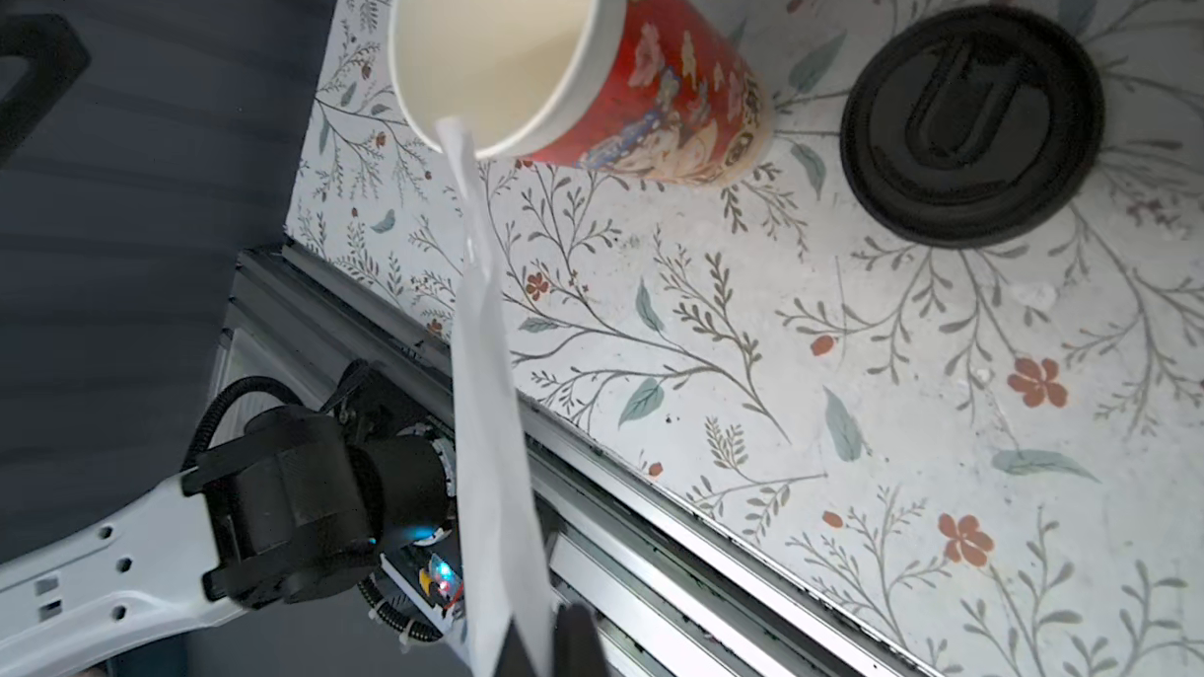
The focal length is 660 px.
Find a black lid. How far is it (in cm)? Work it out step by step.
Location: (974, 109)
Endpoints: (971, 7), (971, 246)
Span in pixels = 246 - 7 = 239 px
True span ≈ 8.8 cm
Depth = focal length * true span / span in pixels = 660 * 8.8 / 239 = 24.3 cm
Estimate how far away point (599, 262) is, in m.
0.375
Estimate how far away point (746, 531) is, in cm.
31.6
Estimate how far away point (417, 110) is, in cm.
21.2
